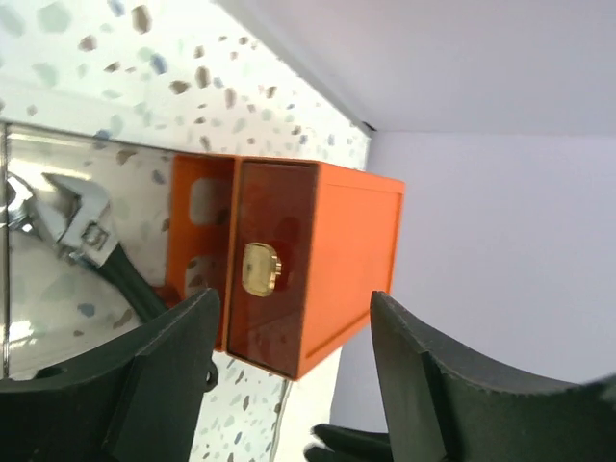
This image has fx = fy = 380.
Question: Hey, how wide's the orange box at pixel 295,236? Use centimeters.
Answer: 16.1cm

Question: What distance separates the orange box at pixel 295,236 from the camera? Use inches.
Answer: 10.8in

